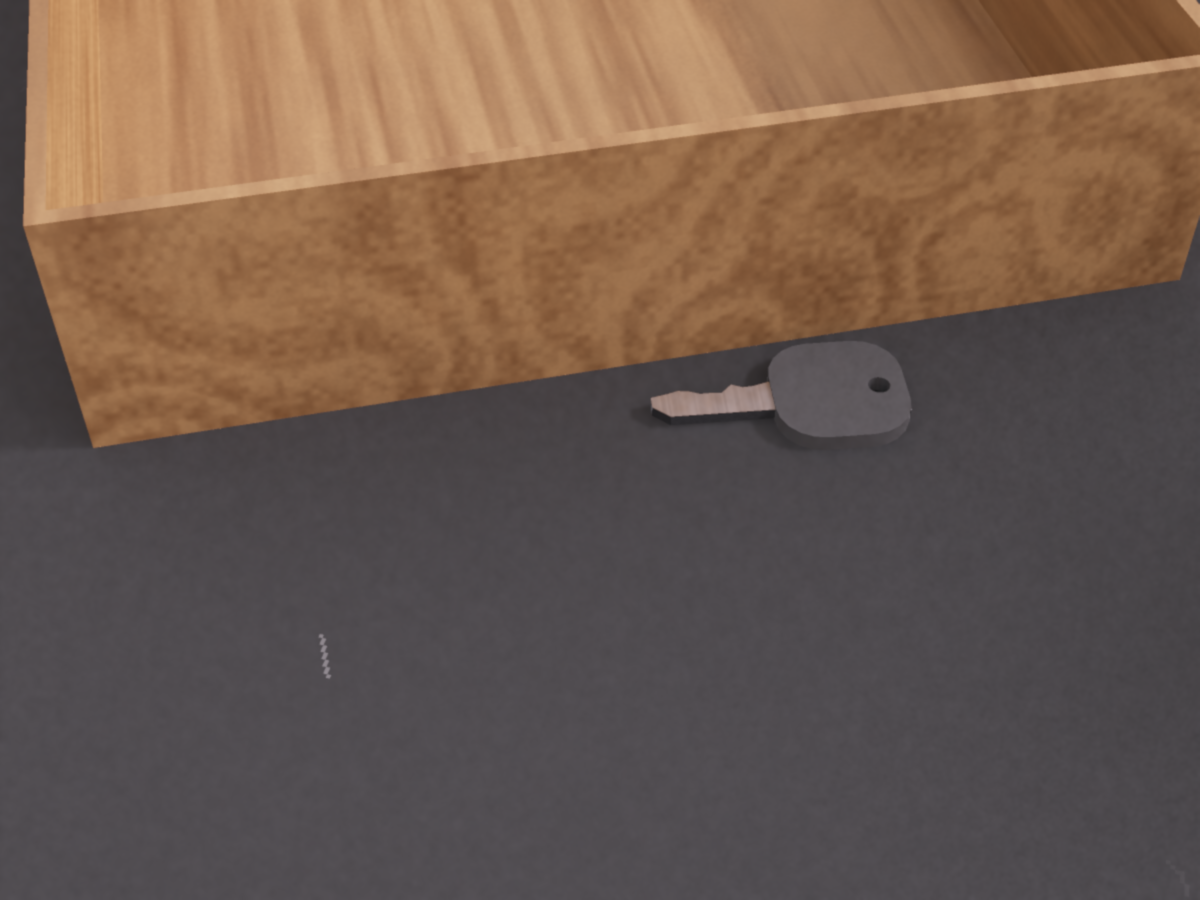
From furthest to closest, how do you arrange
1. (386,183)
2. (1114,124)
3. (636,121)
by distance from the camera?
1. (636,121)
2. (1114,124)
3. (386,183)

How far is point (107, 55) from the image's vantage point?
0.38 meters

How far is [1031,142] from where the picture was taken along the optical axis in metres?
0.30

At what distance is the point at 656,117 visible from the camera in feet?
1.19

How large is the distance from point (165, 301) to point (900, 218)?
0.418ft

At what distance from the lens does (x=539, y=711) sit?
25.9 cm

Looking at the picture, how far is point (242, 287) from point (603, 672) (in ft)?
0.28

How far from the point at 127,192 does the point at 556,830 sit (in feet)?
0.56

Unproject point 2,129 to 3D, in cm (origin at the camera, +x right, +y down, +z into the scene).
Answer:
(-12.8, -6.9, 36.5)

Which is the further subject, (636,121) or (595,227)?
(636,121)

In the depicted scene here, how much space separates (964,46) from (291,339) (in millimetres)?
175

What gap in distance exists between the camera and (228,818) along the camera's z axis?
0.808 feet

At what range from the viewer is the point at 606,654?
0.874ft

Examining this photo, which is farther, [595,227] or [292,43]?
[292,43]

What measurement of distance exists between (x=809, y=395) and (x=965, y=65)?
113mm

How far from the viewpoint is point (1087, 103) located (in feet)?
0.96

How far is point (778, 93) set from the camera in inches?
14.46

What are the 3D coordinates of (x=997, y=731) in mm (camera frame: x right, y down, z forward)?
(60, 42, 256)

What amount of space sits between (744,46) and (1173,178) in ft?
0.36

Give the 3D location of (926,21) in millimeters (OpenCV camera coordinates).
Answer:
(74, -97, 387)

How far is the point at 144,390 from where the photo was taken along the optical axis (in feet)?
0.96

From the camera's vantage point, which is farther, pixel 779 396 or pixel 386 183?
pixel 779 396

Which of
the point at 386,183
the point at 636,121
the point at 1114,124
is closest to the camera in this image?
the point at 386,183
